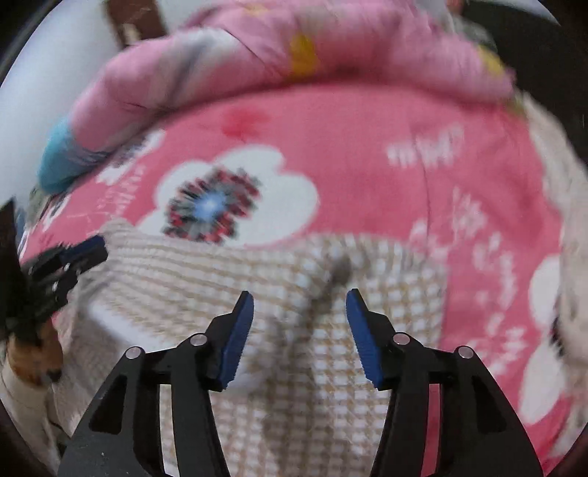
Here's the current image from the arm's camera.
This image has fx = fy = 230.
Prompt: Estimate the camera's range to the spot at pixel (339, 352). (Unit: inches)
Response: Somewhere near 5.1 in.

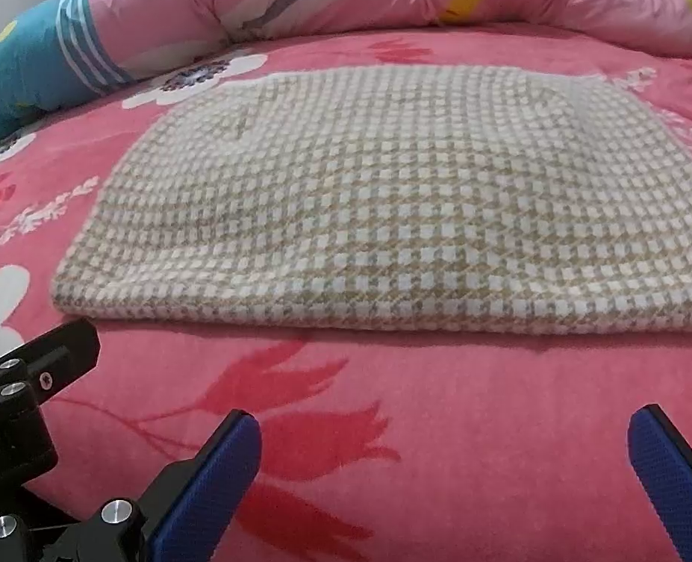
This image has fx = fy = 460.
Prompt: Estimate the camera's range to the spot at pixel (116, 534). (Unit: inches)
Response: Somewhere near 2.7 in.

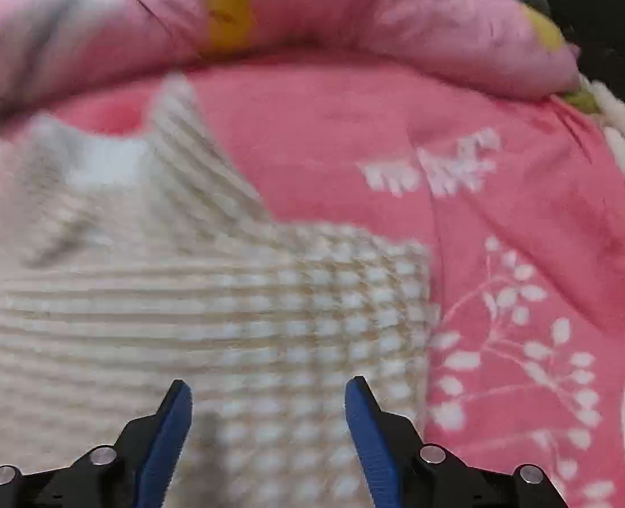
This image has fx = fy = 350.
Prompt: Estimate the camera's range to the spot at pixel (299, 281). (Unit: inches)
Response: Somewhere near 6.8 in.

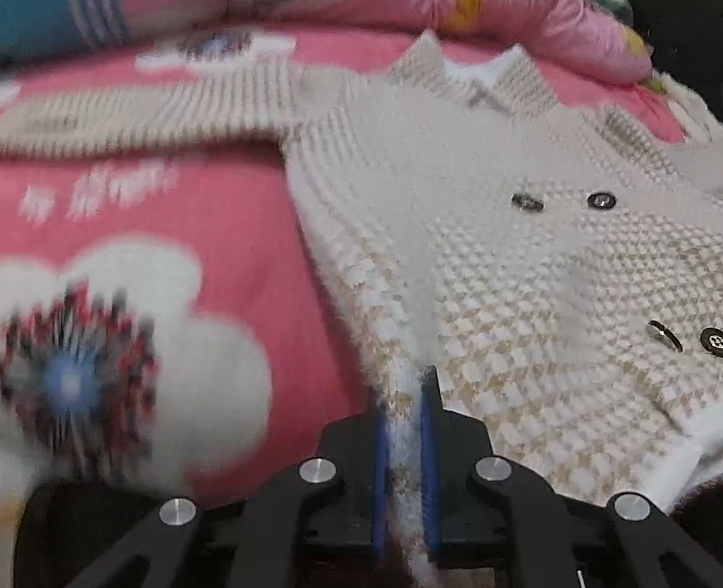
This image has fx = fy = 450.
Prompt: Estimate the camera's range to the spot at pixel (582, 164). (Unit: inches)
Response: Somewhere near 15.9 in.

